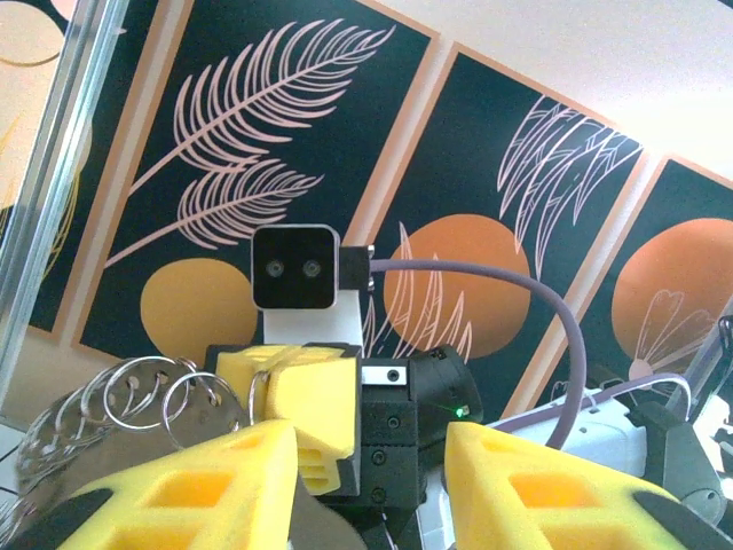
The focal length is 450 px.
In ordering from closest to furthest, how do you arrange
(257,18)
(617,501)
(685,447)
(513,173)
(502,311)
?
(617,501)
(685,447)
(257,18)
(513,173)
(502,311)

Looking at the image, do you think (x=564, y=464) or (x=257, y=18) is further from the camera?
(x=257, y=18)

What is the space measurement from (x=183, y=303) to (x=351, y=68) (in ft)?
1.369

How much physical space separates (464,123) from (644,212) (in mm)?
309

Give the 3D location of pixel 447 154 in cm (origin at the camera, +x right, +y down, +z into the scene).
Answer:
(11.9, -17.7, 65.0)

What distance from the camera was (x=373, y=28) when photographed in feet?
2.000

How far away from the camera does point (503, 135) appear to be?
64.7 cm

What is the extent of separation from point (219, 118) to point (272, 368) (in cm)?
57.4

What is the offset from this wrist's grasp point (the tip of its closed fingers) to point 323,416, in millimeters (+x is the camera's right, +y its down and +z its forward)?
(-14, 10, 49)

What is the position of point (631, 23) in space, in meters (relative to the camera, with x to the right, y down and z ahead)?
(0.370, -0.351, 0.621)

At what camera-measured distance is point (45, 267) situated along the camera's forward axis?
658mm

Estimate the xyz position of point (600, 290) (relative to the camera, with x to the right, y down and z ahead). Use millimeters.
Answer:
(369, 20, 703)

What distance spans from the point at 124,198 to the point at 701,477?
2.358ft

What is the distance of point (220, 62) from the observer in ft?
2.005

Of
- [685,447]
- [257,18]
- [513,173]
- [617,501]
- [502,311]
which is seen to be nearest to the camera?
[617,501]

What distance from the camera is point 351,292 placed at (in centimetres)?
23.5

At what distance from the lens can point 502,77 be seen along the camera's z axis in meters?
0.629

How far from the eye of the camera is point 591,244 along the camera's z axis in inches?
27.05

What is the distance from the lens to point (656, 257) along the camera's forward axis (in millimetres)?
696

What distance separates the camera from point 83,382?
699mm

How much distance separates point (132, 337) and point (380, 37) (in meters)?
0.568

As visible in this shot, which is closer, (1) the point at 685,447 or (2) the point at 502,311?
(1) the point at 685,447

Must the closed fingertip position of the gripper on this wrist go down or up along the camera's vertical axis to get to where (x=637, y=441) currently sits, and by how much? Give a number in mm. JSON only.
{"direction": "down", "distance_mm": 86}

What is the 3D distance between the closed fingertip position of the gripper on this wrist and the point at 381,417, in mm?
116

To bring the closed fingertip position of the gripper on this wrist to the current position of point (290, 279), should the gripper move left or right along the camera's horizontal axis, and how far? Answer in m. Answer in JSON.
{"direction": "left", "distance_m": 0.038}

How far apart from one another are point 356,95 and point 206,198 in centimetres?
25.8

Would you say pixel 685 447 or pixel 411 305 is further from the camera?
pixel 411 305
